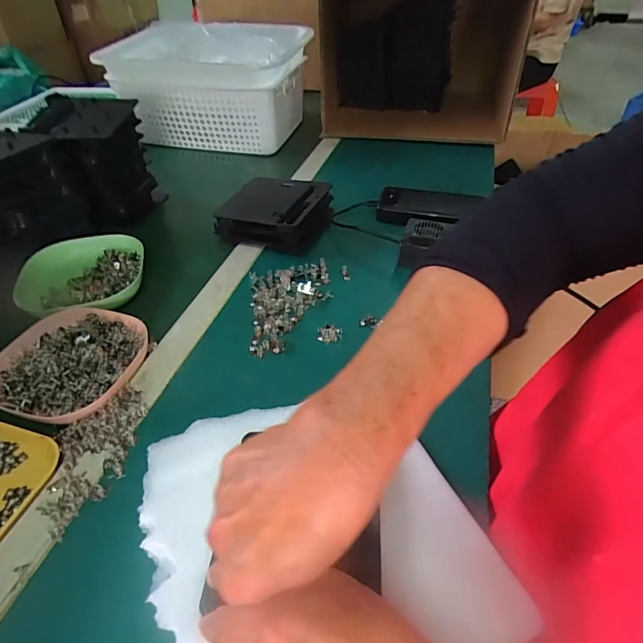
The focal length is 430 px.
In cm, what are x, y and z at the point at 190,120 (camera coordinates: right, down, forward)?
(-24.6, -37.9, 80.7)

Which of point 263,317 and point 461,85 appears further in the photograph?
point 461,85

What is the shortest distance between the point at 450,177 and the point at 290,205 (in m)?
0.445

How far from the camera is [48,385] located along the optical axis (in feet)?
1.282

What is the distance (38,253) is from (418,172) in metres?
0.680

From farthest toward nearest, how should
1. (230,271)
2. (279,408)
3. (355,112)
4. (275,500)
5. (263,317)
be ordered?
(355,112) > (230,271) > (263,317) > (279,408) > (275,500)

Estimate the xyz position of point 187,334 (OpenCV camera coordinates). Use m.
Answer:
(-0.144, 0.015, 0.461)

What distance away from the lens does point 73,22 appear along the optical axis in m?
1.827

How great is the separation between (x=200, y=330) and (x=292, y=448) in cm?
29.2

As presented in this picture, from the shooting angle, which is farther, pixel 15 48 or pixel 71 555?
pixel 15 48

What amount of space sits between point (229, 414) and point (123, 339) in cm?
15.8

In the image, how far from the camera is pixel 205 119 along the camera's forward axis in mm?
803

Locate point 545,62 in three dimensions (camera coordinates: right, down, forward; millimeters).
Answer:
(1093, -1262, 2097)

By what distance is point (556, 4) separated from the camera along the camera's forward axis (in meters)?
1.920

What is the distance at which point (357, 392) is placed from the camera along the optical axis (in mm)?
215

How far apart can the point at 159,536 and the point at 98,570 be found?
4.6cm

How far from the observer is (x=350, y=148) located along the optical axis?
2.832 feet

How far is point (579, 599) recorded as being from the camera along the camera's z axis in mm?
209

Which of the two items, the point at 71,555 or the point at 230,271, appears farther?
the point at 230,271

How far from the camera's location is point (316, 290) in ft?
1.688

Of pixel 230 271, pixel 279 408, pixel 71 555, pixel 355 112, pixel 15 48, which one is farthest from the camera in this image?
pixel 15 48

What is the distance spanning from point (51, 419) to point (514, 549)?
0.380 m

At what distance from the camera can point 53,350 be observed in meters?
0.413
